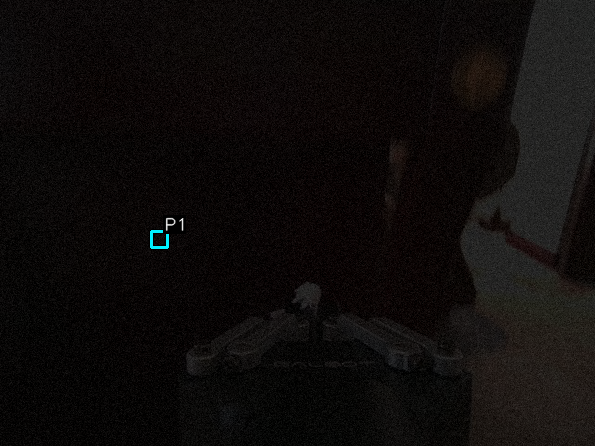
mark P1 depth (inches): 19.0
